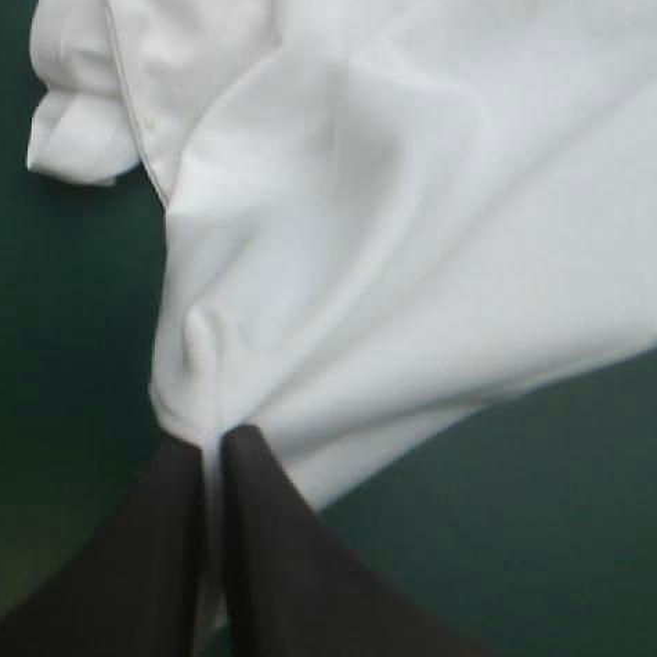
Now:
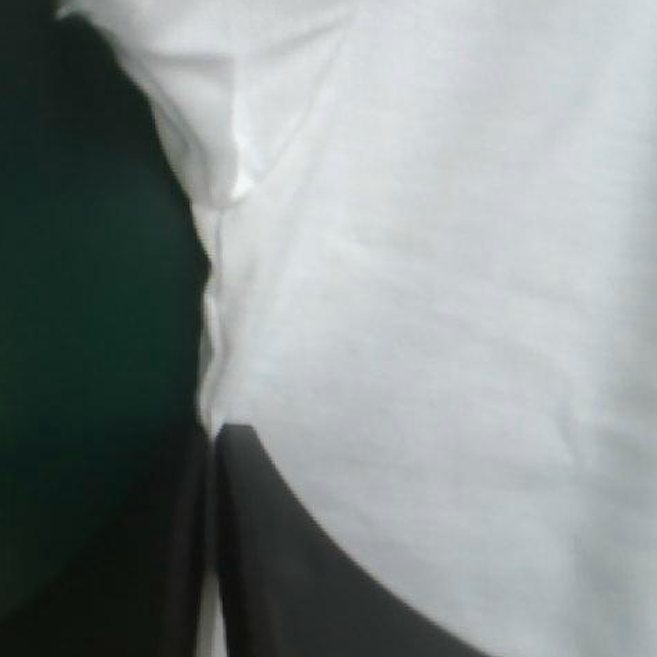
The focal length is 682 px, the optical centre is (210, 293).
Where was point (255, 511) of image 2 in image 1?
on the gripper
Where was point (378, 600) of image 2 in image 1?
on the gripper
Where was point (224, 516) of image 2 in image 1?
on the gripper
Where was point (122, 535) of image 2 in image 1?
on the gripper
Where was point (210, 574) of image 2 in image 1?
on the gripper
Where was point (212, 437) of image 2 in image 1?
on the gripper
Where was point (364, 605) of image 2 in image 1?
on the gripper
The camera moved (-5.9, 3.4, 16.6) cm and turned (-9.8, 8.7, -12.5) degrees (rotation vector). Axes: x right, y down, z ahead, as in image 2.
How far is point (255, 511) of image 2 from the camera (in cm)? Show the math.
In image 1: it moves with the camera, so can't triangulate
Estimated depth ≈ 8.7 cm
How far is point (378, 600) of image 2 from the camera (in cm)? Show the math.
In image 1: it moves with the camera, so can't triangulate
Estimated depth ≈ 6.8 cm
